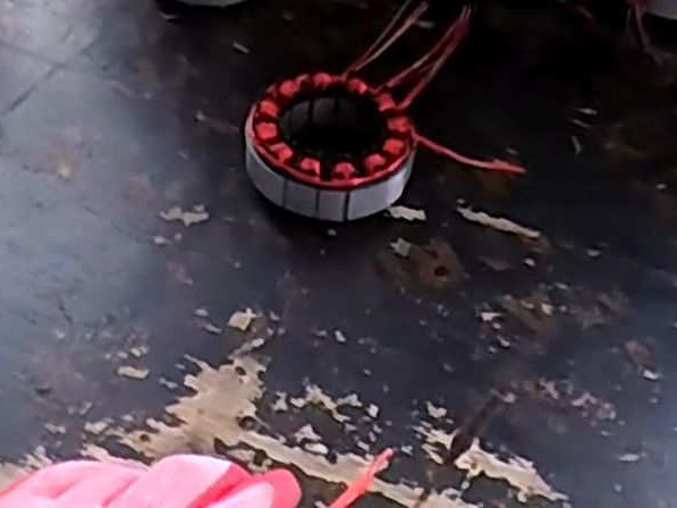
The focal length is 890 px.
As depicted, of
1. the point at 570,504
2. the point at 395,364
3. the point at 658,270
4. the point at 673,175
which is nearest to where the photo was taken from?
the point at 570,504

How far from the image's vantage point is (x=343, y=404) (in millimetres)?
396

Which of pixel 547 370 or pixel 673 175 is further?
pixel 673 175

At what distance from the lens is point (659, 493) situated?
0.375 meters

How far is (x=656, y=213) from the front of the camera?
487 mm

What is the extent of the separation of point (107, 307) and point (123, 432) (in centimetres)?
6.8

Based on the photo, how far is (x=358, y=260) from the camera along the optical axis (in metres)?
0.451

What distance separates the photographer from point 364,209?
45.4 cm

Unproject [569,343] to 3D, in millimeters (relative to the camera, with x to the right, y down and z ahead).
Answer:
(111, 43, 425)

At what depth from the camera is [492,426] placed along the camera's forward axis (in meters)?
0.393

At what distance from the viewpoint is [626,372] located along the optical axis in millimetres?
415

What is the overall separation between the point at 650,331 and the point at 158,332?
0.236 metres

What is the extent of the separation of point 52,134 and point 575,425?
0.312 metres

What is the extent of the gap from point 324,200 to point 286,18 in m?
0.186

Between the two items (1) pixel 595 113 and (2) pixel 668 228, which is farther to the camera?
(1) pixel 595 113

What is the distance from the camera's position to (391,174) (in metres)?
0.448

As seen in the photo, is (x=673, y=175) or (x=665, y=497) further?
(x=673, y=175)

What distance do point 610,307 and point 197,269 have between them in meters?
0.206

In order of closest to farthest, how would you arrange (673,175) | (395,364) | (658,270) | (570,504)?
(570,504), (395,364), (658,270), (673,175)

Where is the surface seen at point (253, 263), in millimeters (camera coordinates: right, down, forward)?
(-43, 5, 445)

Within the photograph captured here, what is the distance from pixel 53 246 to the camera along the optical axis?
1.451ft

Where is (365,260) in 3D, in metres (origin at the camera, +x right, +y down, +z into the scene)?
(0.014, 0.003, 0.450)

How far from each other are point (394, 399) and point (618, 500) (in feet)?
0.341
